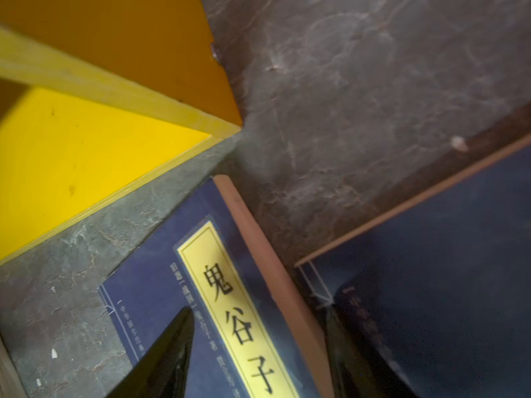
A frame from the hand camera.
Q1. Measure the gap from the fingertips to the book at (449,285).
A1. The distance from the fingertips to the book at (449,285) is 7.3 centimetres.

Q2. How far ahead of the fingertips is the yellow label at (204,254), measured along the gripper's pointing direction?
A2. The yellow label at (204,254) lies ahead of the gripper tips, along the gripper axis, by 2.7 centimetres.

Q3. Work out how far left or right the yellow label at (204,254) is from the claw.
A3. To line the gripper up with the yellow label at (204,254), it needs to move 2.5 centimetres left.

